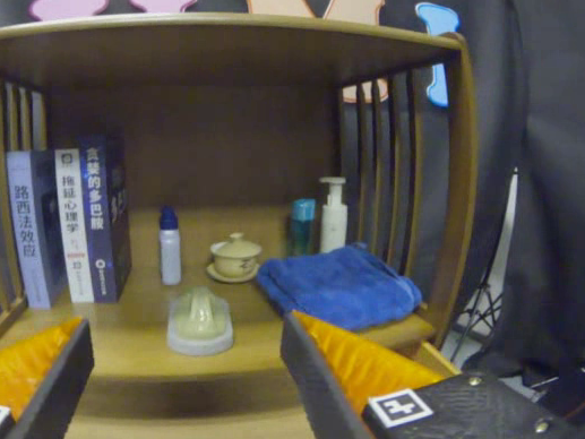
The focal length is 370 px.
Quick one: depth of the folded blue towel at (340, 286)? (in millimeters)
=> 458mm
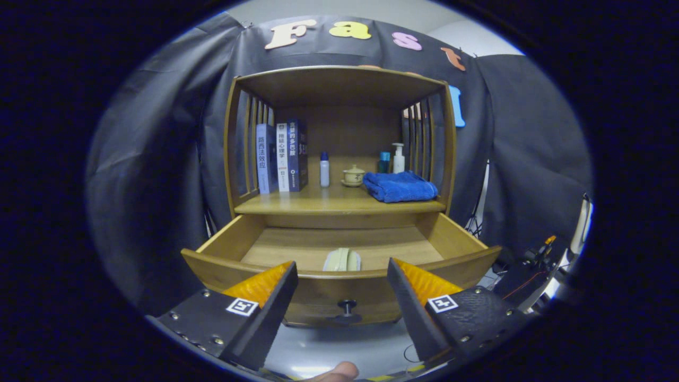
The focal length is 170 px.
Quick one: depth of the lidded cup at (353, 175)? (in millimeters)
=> 589mm
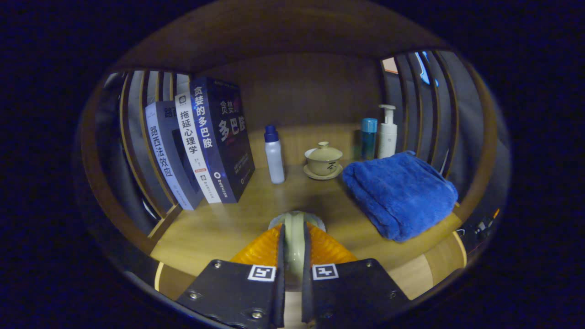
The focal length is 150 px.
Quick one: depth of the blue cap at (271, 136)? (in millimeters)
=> 262mm
